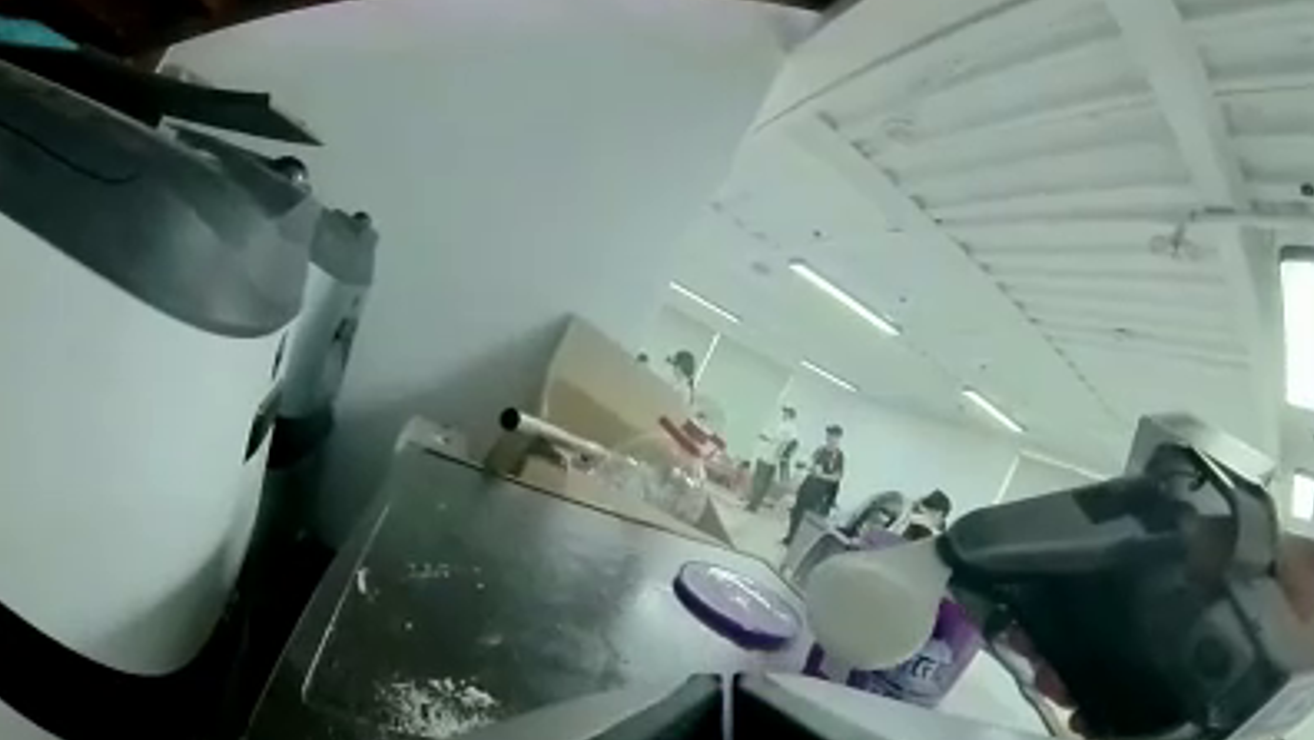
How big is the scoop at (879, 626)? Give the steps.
Real span ≈ 4.3 cm
Edge pixels: (869, 551), (886, 670)
Span in pixels = sqrt((886 - 869)^2 + (670 - 551)^2) = 120 px
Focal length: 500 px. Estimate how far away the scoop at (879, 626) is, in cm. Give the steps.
Depth = focal length * real span / span in pixels = 500 * 4.3 / 120 = 17.9 cm
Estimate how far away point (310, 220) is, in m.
0.387
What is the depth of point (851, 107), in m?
2.126
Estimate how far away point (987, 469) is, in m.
5.208
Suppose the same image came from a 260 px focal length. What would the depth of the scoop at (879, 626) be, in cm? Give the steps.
Depth = focal length * real span / span in pixels = 260 * 4.3 / 120 = 9.3 cm
